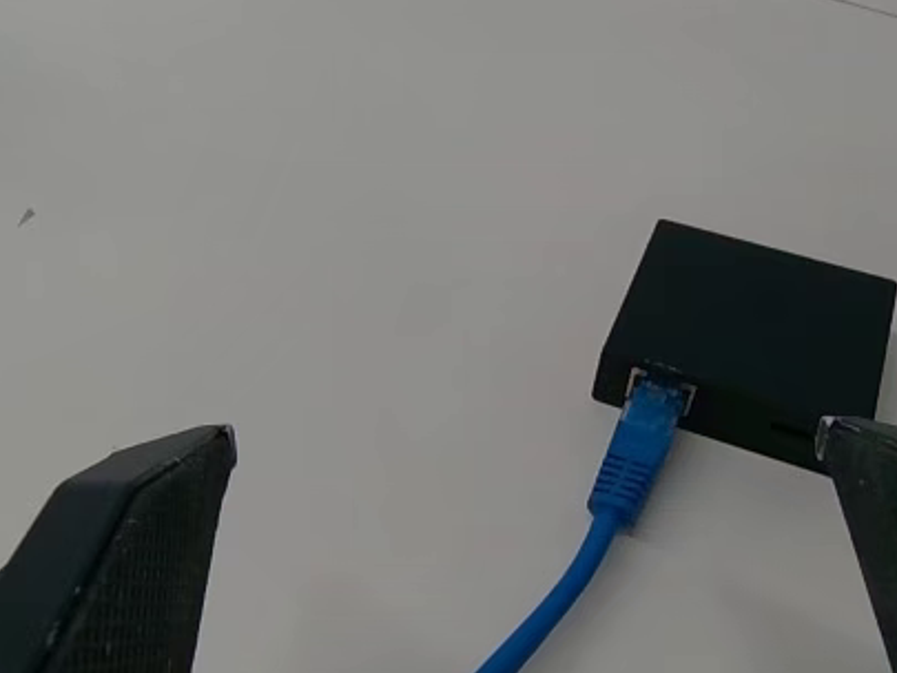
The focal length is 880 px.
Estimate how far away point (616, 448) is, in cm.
16.3
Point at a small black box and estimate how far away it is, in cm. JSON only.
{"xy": [778, 337], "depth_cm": 17.4}
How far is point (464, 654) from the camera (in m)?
0.15
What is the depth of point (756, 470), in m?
0.18
